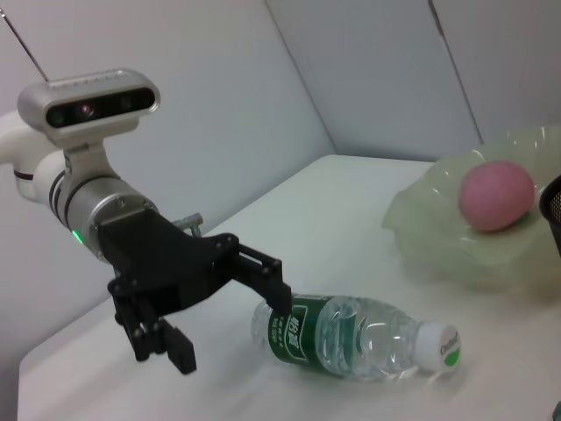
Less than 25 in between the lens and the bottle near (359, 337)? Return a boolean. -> true
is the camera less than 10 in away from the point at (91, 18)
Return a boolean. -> false
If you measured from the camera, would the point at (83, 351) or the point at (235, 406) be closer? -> the point at (235, 406)
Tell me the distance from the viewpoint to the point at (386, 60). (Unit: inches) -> approximately 26.4 in
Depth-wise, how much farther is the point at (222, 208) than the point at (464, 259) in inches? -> approximately 20.4 in
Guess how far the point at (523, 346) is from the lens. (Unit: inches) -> approximately 14.6 in
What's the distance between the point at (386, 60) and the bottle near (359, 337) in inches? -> approximately 16.1 in
